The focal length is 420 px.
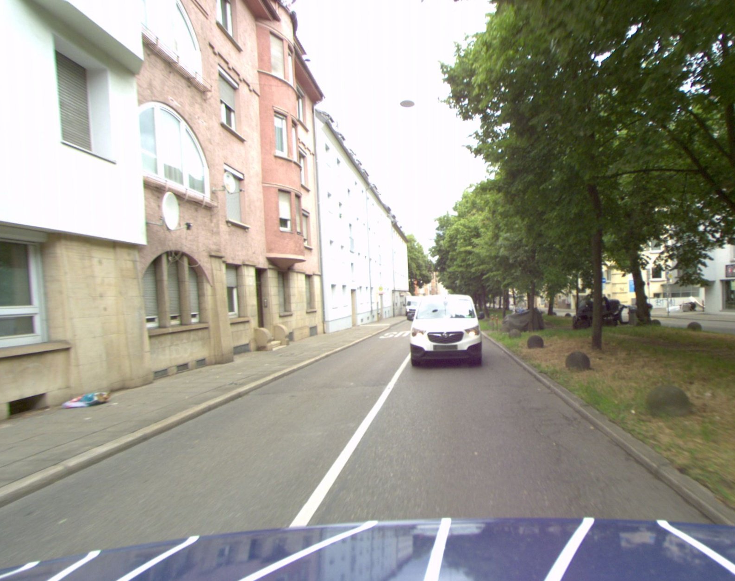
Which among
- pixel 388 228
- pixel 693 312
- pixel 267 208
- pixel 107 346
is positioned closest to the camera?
pixel 107 346

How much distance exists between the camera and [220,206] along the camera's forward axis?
591 inches

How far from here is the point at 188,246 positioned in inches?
475

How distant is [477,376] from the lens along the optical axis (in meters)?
9.25

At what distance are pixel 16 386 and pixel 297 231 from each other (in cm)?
1257

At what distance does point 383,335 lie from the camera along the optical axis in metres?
24.5

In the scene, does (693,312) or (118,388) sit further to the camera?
(693,312)

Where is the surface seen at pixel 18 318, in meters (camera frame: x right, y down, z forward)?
(-5.47, 0.48, 8.02)

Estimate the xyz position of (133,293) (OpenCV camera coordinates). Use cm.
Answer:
(-470, 9, 991)

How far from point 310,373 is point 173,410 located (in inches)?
165

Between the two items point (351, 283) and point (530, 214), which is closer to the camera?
point (530, 214)

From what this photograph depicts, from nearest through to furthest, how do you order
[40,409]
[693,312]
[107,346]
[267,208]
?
1. [40,409]
2. [107,346]
3. [267,208]
4. [693,312]

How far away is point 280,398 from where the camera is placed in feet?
28.8

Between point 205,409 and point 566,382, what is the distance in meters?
6.49

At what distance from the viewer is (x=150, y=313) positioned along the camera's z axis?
35.7ft

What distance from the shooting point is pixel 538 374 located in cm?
828

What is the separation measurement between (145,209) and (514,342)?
1132 cm

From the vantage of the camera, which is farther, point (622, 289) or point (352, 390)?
point (622, 289)

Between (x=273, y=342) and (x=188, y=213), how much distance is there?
745 centimetres

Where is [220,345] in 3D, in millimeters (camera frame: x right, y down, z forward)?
(-3955, 1581, 12850)

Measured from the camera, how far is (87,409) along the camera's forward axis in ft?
25.9

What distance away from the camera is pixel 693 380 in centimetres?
596

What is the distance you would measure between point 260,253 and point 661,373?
48.0 ft
